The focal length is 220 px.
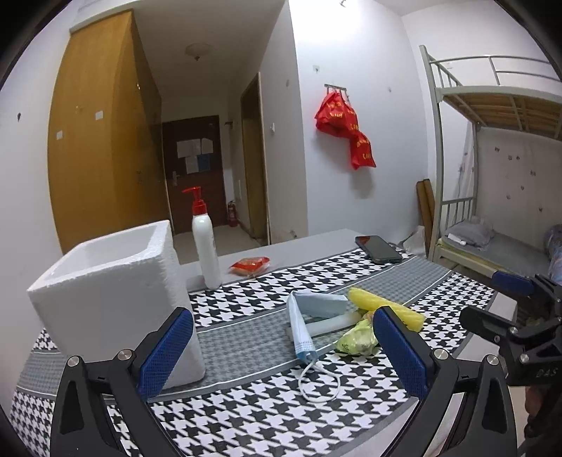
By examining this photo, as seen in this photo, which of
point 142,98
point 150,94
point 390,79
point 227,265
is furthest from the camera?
point 150,94

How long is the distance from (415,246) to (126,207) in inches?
99.70

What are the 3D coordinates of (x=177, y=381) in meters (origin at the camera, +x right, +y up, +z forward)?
(-0.121, -0.158, 0.191)

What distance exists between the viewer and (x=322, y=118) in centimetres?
123.0

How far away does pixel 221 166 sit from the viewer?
141.86 inches

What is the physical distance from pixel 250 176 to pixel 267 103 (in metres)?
1.18

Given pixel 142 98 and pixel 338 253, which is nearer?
pixel 338 253

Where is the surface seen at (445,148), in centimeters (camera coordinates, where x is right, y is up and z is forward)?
(171.9, 101.5, 163.7)

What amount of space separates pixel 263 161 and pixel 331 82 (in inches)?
42.75

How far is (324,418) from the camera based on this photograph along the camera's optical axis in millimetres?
159

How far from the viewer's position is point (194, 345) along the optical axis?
0.20 meters

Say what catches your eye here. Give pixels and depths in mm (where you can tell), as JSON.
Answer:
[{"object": "light-blue face mask", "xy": [302, 323], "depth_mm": 238}, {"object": "green snack packet", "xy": [355, 339], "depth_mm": 230}, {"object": "bunk bed", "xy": [495, 252]}, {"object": "red packet", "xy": [250, 264], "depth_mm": 458}, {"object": "white tube", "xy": [329, 321], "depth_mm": 288}, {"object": "yellow sponge", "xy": [374, 300], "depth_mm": 256}]

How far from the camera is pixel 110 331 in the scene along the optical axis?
0.471 ft

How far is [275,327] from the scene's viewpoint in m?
0.30

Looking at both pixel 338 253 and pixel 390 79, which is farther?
pixel 390 79

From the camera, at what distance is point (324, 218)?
5.126 ft

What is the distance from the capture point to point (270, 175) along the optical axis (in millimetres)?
2010

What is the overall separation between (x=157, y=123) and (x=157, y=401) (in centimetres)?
370.6
